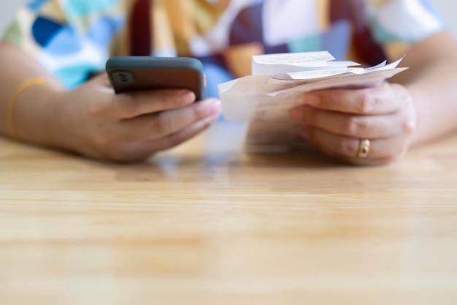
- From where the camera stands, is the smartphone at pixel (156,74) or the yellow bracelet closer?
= smartphone
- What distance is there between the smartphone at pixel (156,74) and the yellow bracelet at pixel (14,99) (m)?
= 0.213
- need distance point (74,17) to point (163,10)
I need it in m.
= 0.105
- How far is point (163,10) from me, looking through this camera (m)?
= 0.784
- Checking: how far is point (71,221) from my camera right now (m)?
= 0.429
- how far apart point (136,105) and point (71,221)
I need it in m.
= 0.119
